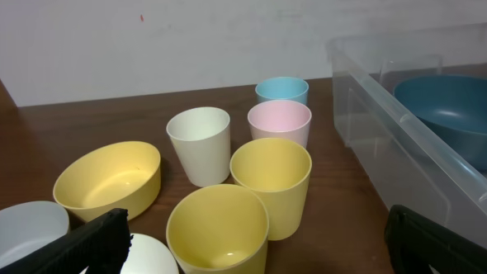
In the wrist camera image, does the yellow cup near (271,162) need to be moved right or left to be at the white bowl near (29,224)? Left.
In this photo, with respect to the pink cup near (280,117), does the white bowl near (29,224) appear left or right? Left.
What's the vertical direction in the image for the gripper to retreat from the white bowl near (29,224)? Up.
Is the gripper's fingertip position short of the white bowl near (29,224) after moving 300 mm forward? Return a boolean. False
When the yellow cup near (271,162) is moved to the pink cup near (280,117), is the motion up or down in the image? Up.
